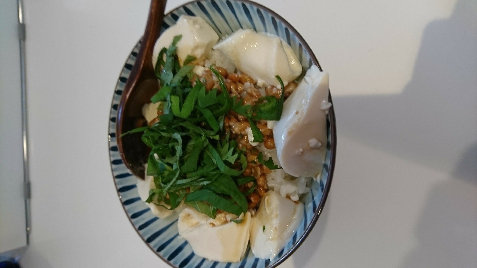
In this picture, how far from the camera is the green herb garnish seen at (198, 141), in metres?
Around 0.201 m
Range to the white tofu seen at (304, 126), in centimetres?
Around 17.1 cm
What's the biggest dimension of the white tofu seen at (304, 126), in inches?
Around 2.2 in
